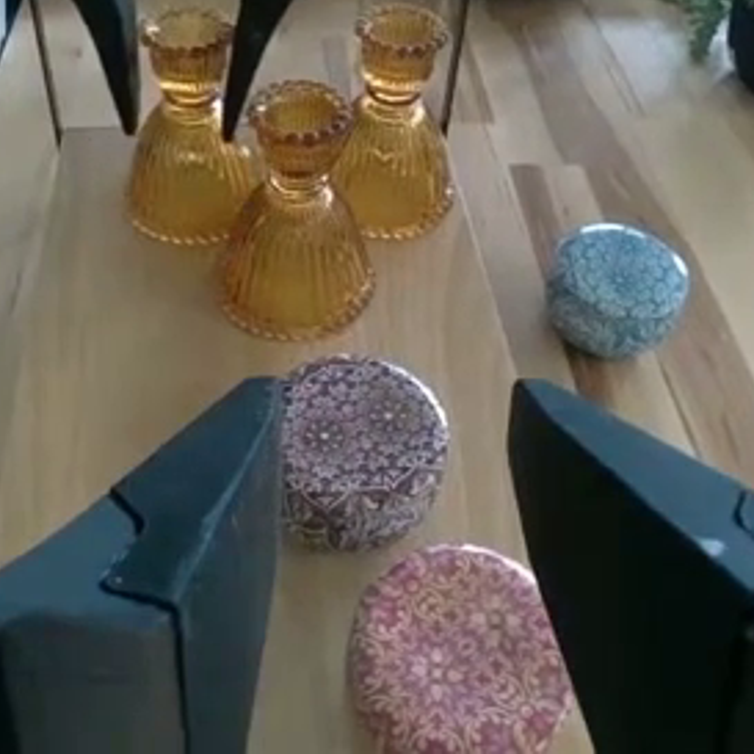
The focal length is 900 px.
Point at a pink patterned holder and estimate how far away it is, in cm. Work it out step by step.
Pixel: (368, 435)
Edge pixels: (364, 360), (364, 548)
Span in the image = 548 - 360 = 188 px
Real span ≈ 6.2 cm
Distance = focal length · real span / span in the image = 900 · 6.2 / 188 = 29.7 cm
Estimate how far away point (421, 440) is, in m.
0.291
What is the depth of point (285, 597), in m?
0.291
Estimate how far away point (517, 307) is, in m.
0.451
